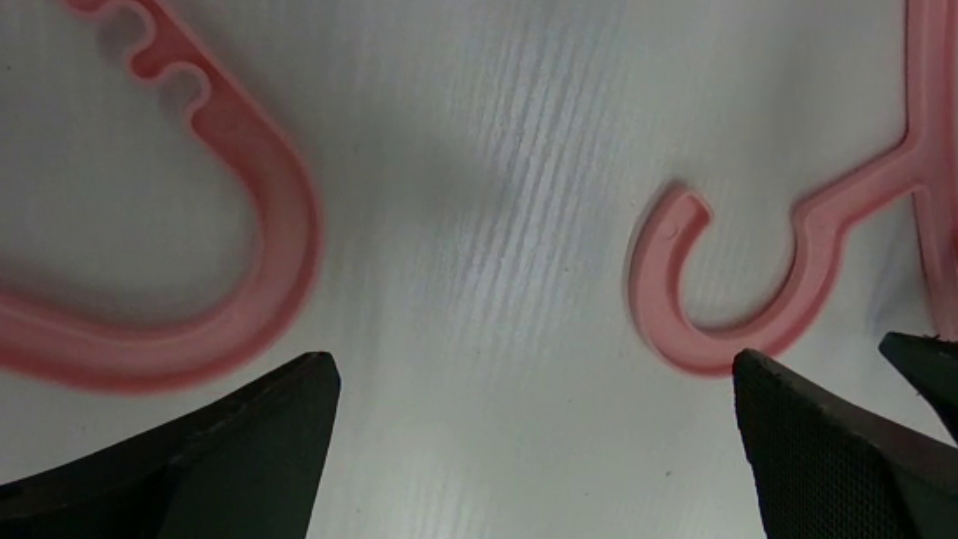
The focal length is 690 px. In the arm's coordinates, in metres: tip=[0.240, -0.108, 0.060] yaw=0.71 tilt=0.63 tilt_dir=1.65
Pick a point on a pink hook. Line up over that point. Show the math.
Pink hook: pixel (922, 167)
Where the gripper would land: (462, 293)
Error right in the picture ≈ 0.168 m
Error up in the picture ≈ 0.020 m
Picture right, in the arm's axes = (cos(yaw), sin(yaw)) = (cos(0.71), sin(0.71)) = (0.758, 0.652)
Picture up, in the arm's axes = (-sin(yaw), cos(yaw)) = (-0.652, 0.758)
Move = error right * picture right + error up * picture up = 0.168 * (0.758, 0.652) + 0.020 * (-0.652, 0.758) = (0.114, 0.125) m
Goal = tip + move = (0.240, -0.108) + (0.114, 0.125) = (0.354, 0.017) m
Length of the move = sqrt(0.114^2 + 0.125^2) = 0.169 m
Lined up to begin with (within 0.02 m)? 0.169 >= 0.02, so no
